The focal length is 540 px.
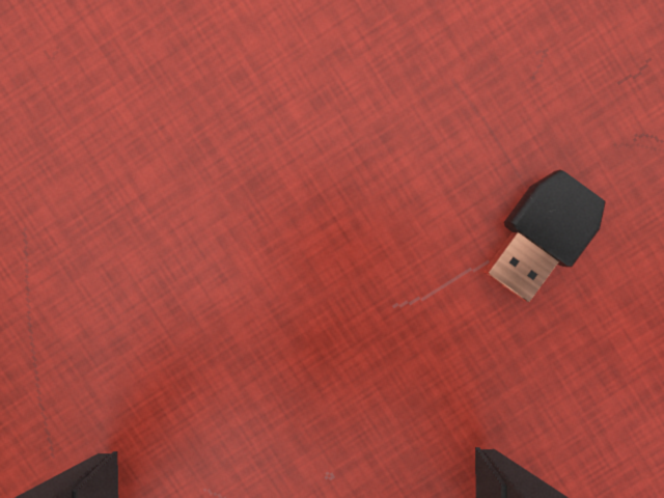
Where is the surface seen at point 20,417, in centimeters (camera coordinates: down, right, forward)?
(4.2, -7.8, 13.5)

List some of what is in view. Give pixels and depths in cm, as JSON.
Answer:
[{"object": "plug", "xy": [546, 232], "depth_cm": 12.5}]

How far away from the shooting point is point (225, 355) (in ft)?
0.441

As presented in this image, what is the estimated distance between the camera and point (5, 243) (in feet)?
0.437

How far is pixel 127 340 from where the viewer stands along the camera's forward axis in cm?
13.4

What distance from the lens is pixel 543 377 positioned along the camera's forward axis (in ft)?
0.441

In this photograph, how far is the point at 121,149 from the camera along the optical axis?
132 millimetres

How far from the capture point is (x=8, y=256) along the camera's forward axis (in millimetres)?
133

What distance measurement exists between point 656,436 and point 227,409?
0.107 meters

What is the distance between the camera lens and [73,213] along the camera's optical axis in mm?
133

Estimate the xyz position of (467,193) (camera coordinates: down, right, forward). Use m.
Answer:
(-0.014, 0.033, 0.132)

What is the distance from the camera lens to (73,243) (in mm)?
133
